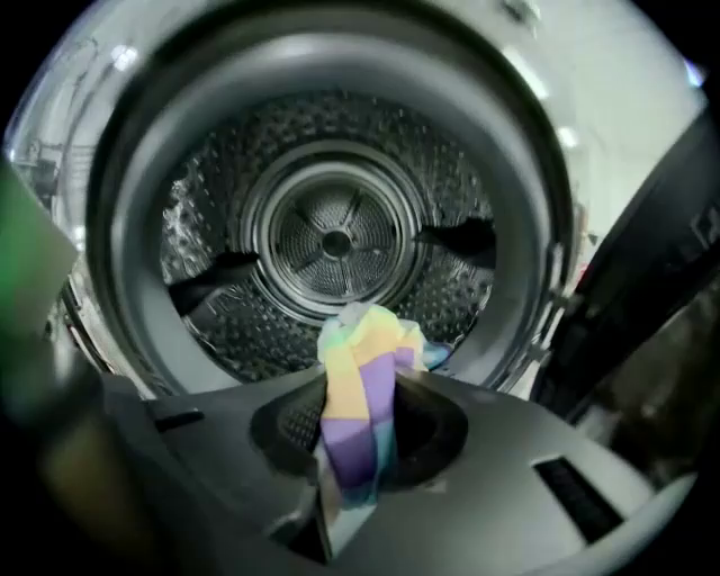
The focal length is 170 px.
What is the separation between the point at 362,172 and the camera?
45.6 cm

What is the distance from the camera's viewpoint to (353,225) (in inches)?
20.35

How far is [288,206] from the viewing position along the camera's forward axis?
477mm

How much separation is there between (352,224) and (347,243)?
63 millimetres

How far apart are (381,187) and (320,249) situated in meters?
0.273

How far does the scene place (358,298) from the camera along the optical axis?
0.581 meters

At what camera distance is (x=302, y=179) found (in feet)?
1.473

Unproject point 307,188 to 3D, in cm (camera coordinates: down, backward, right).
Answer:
(-29.1, -46.4, -16.8)

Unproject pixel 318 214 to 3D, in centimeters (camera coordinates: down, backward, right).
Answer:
(-21.6, -49.5, -13.6)

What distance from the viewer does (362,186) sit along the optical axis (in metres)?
0.474

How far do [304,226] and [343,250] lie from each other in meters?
0.146

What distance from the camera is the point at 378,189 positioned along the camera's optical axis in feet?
1.567

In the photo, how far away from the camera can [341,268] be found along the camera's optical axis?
55.5 centimetres

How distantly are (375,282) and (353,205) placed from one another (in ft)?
0.854

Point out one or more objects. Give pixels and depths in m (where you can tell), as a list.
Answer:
- pastel cloth (367, 349)
- drum (336, 241): 0.527 m
